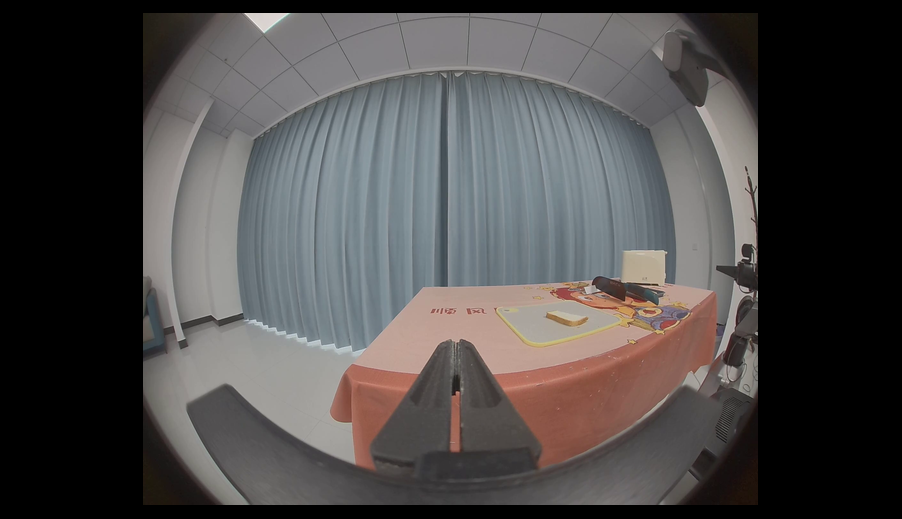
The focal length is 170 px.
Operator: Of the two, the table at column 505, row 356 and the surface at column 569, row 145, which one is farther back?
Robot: surface at column 569, row 145
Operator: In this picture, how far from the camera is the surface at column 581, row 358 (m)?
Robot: 0.177
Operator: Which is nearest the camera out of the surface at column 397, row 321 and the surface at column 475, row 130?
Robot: surface at column 397, row 321
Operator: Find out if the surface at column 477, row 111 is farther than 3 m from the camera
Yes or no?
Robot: no
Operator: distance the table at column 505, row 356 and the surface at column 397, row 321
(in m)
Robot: 0.245
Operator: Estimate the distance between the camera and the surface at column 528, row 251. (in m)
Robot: 1.213
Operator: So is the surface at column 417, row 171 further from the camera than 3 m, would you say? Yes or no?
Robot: no
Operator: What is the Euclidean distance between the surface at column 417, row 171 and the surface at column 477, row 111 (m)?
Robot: 0.822
